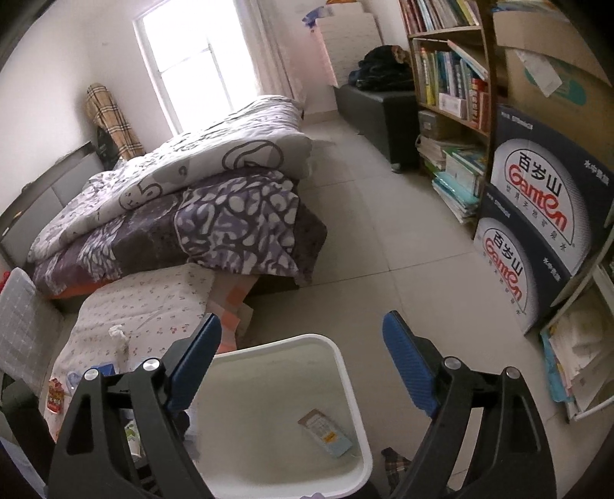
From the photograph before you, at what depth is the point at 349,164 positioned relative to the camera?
1228mm

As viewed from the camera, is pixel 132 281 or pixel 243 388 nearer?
pixel 243 388

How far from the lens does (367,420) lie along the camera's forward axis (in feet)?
1.319

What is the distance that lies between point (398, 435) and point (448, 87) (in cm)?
105.1

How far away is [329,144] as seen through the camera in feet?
5.020

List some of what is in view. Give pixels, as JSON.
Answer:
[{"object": "bin", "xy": [281, 403]}, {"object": "milk carton", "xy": [326, 432]}]

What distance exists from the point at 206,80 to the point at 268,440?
2774 mm

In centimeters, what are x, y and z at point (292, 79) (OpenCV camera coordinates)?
(-9.2, -163.2, 176.7)

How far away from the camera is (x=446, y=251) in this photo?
0.657 meters

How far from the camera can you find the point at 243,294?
59.0cm

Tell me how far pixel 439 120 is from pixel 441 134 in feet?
0.206

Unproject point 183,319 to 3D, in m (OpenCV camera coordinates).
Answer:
(-0.210, 0.116, 0.371)

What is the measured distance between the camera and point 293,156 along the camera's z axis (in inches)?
21.29

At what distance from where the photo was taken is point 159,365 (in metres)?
0.067

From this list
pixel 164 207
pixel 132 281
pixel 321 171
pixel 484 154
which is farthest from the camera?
pixel 321 171

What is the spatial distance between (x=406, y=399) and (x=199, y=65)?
2.900 metres

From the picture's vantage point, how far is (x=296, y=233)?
1.675ft

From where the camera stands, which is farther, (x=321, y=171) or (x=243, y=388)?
(x=321, y=171)
